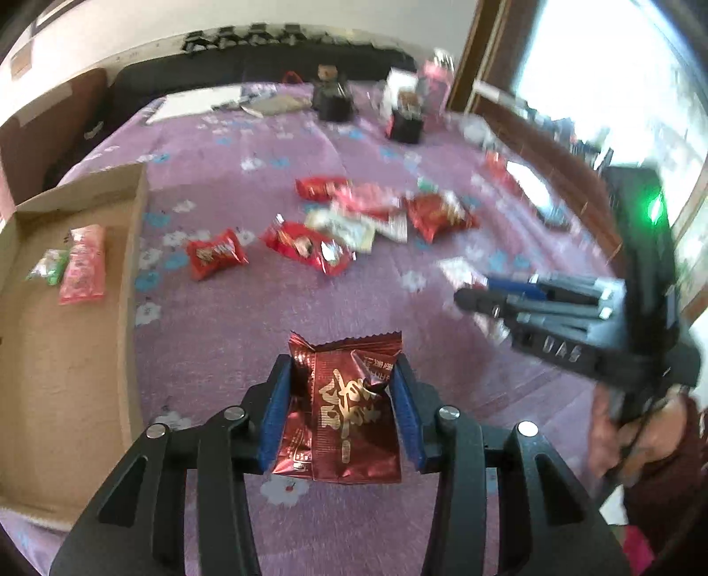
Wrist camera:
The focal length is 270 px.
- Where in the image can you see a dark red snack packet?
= [350, 417]
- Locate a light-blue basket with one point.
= No light-blue basket in view.
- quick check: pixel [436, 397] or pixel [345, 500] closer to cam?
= pixel [436, 397]
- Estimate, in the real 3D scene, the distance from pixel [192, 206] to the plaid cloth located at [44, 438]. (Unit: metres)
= No plaid cloth in this image.
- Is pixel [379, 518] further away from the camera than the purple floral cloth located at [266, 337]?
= No.
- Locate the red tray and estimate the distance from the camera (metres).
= Not in the image.
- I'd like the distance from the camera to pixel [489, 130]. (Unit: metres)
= 0.429
